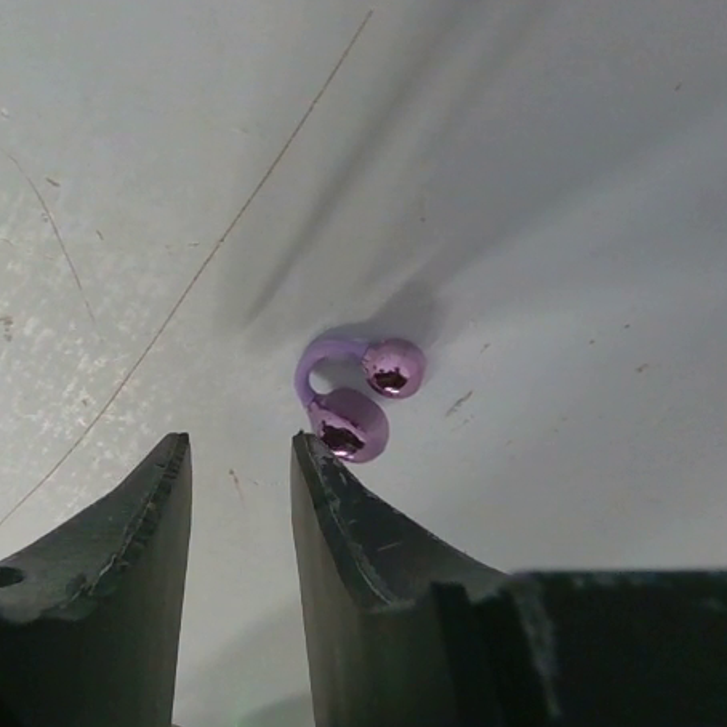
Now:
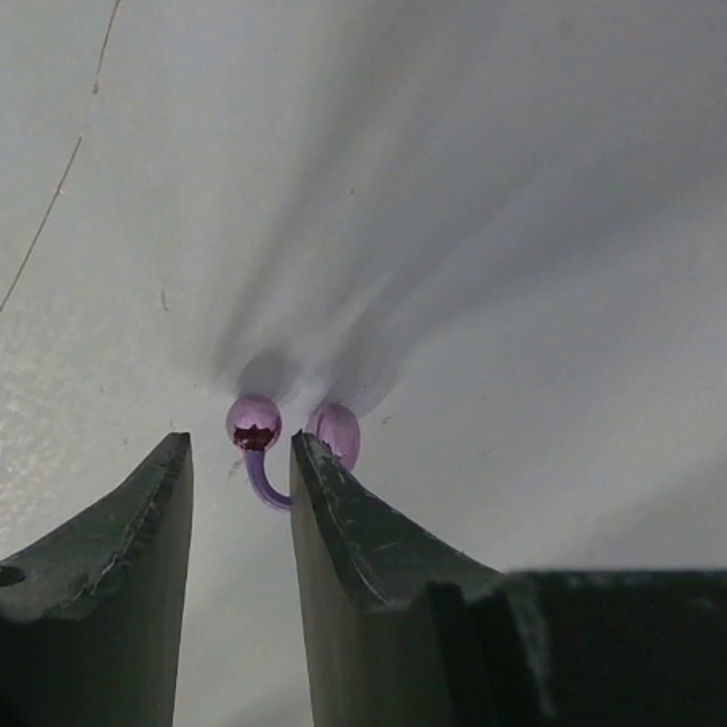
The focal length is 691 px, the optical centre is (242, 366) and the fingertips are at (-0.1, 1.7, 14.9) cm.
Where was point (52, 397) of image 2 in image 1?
[273, 313]
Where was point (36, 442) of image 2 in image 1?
[249, 359]
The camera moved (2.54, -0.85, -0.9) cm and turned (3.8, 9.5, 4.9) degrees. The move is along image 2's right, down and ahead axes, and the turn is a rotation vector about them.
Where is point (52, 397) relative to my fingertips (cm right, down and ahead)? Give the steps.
Match in image 1: (273, 313)
Lens distortion: small
Corrected for the turn = (273, 313) rotated by (-3.8, -9.5, -4.9) degrees = (155, 361)
Shift in x = 155 - 52 = 103 px
Pixels from centre = 155 - 242 = -87 px
Depth = (focal length · move right - pixels from centre · move ahead) / shift = (691 · 2.54 - (-87) · (-0.9)) / 103 = (1755.14 - 78.3) / 103 = 1676.84 / 103 = 16.3 cm
Right of the camera = (x - centre x) · depth / focal length = (52 - 242) · 16.3 / 691 = -4.5 cm
Down from the camera = (y - centre y) · depth / focal length = (397 - 366) · 16.3 / 691 = 0.7 cm
Offset = (right, down, depth) - fingertips = (-4.5, 0.7, 16.3) - (-0.1, 1.7, 14.9) = (-4.4, -1.0, 1.4) cm
Between the fingers? no
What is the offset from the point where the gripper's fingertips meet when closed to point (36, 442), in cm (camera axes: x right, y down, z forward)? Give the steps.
Match in image 1: (249, 359)
Lens distortion: small
Corrected for the turn = (249, 359) rotated by (-3.8, -9.5, -4.9) degrees = (135, 409)
Shift in x = 135 - 36 = 99 px
Pixels from centre = 135 - 242 = -107 px
Depth = (focal length · move right - pixels from centre · move ahead) / shift = (691 · 2.54 - (-107) · (-0.9)) / 99 = (1755.14 - 96.3) / 99 = 1658.84 / 99 = 16.8 cm
Right of the camera = (x - centre x) · depth / focal length = (36 - 242) · 16.8 / 691 = -5.0 cm
Down from the camera = (y - centre y) · depth / focal length = (442 - 366) · 16.8 / 691 = 1.8 cm
Offset = (right, down, depth) - fingertips = (-5.0, 1.8, 16.8) - (-0.1, 1.7, 14.9) = (-4.9, 0.1, 1.9) cm
Between the fingers? maybe
